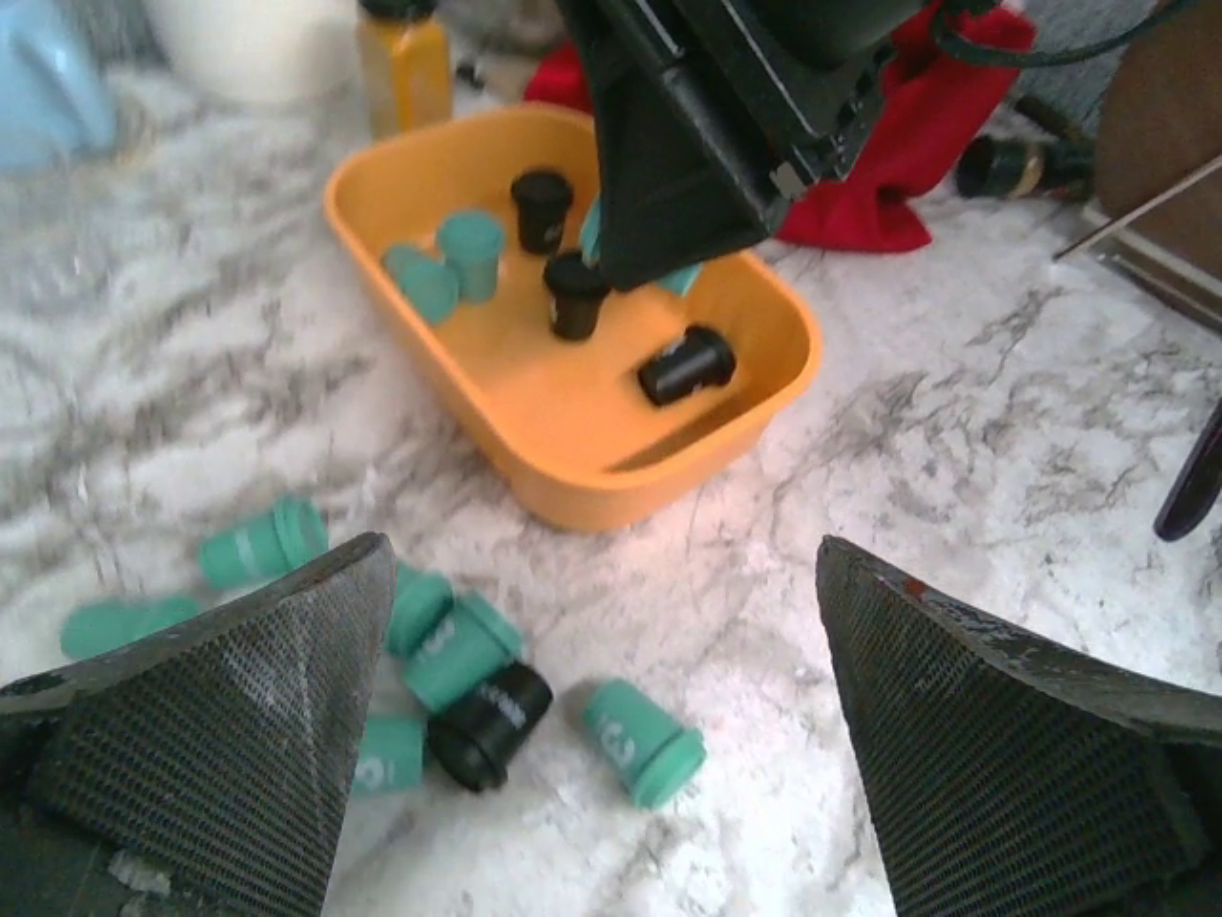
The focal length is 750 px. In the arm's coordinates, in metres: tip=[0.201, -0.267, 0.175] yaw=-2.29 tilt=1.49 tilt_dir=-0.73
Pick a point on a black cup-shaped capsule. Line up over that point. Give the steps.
Black cup-shaped capsule: pixel (485, 726)
Going straight down, the gripper lands at: (545, 762)
Offset right in the picture: about -0.022 m
Offset up in the picture: about 0.004 m
Picture right, in the arm's axes = (cos(yaw), sin(yaw)) = (cos(-2.29), sin(-2.29)) = (-0.659, -0.752)
Picture up, in the arm's axes = (-sin(yaw), cos(yaw)) = (0.752, -0.659)
Move = offset right * picture right + offset up * picture up = -0.022 * (-0.659, -0.752) + 0.004 * (0.752, -0.659) = (0.018, 0.014) m
Goal = tip + move = (0.201, -0.267) + (0.018, 0.014) = (0.219, -0.253) m
Length of the move = sqrt(0.018^2 + 0.014^2) = 0.023 m
Lined up to begin with (within 0.02 m)? 0.023 >= 0.02, so no
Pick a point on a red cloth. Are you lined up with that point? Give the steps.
Red cloth: pixel (940, 96)
Going straight down, the gripper lands at: (545, 762)
Offset right in the picture: about 0.210 m
Offset up in the picture: about 0.353 m
Picture right, in the arm's axes = (cos(yaw), sin(yaw)) = (cos(-2.29), sin(-2.29)) = (-0.659, -0.752)
Picture up, in the arm's axes = (-sin(yaw), cos(yaw)) = (0.752, -0.659)
Move = offset right * picture right + offset up * picture up = 0.210 * (-0.659, -0.752) + 0.353 * (0.752, -0.659) = (0.127, -0.391) m
Goal = tip + move = (0.201, -0.267) + (0.127, -0.391) = (0.328, -0.658) m
Length of the move = sqrt(0.127^2 + (-0.391)^2) = 0.411 m
Lined up (within 0.02 m)? 0.411 >= 0.02, so no
